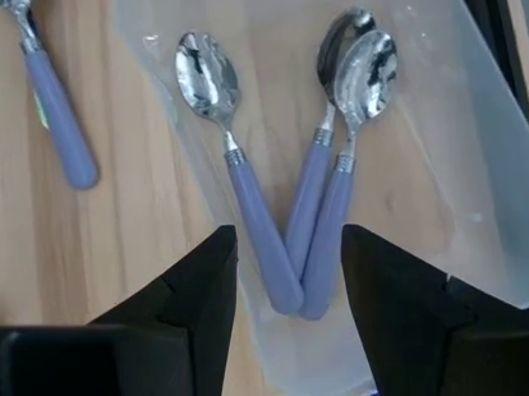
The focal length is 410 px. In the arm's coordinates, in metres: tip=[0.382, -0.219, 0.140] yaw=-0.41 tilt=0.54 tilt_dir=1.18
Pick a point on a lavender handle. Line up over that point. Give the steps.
Lavender handle: pixel (64, 129)
Going straight down, the gripper lands at: (277, 240)
Error right in the picture ≈ -0.126 m
Error up in the picture ≈ 0.064 m
Picture right, in the arm's axes = (cos(yaw), sin(yaw)) = (cos(-0.41), sin(-0.41)) = (0.917, -0.399)
Picture up, in the arm's axes = (-sin(yaw), cos(yaw)) = (0.399, 0.917)
Move = error right × picture right + error up × picture up = -0.126 × (0.917, -0.399) + 0.064 × (0.399, 0.917) = (-0.090, 0.109) m
Target = tip + move = (0.382, -0.219) + (-0.090, 0.109) = (0.292, -0.110) m
Length of the move = √((-0.090)² + 0.109²) = 0.141 m
Lined up to begin with (within 0.02 m)? 0.141 ≥ 0.02, so no
